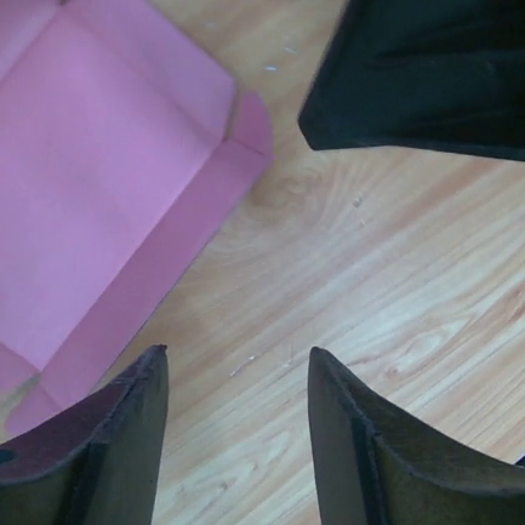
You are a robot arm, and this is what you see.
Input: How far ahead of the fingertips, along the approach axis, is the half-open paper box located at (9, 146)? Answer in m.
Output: 0.088
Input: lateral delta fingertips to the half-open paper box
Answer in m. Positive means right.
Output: -0.088
